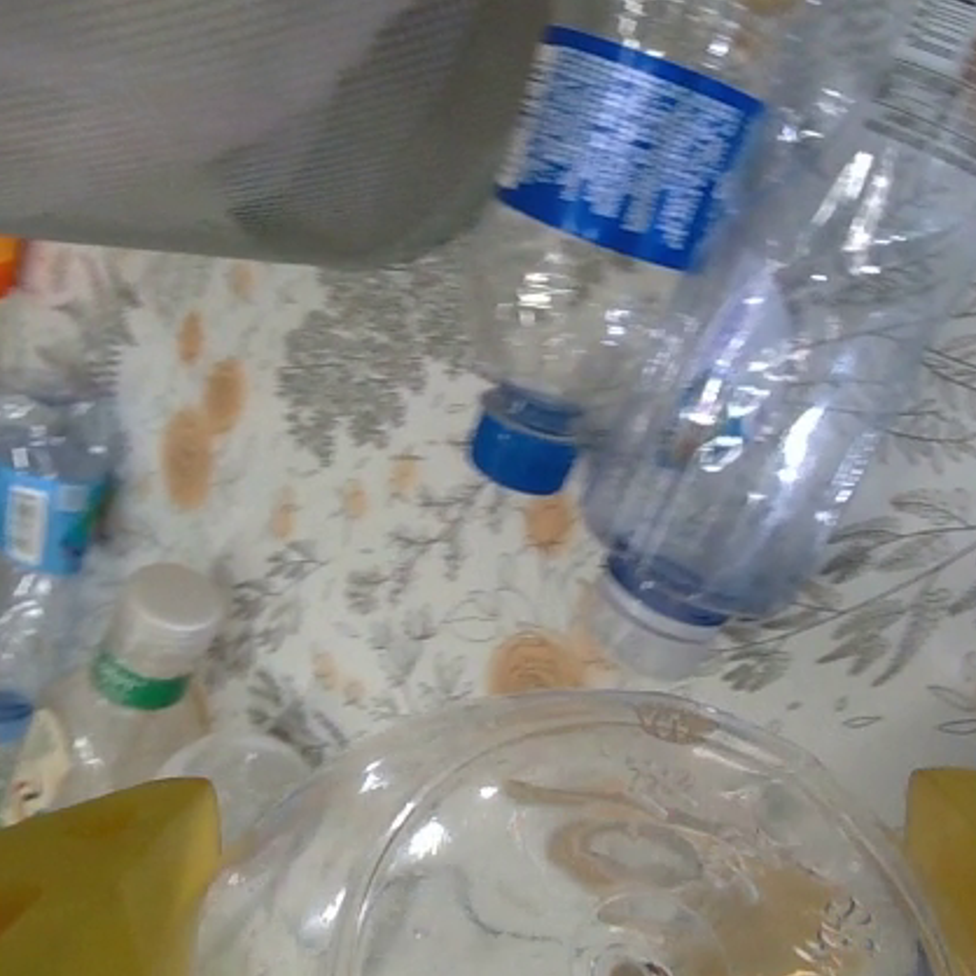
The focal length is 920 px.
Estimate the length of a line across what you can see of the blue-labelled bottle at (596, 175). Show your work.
True span: about 5.0 cm
Edge pixels: (513, 148), (717, 216)
Span in pixels = sqrt((717 - 513)^2 + (216 - 148)^2) = 215 px
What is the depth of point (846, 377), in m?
0.19
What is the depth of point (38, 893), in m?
0.07
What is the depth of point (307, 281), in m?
0.36
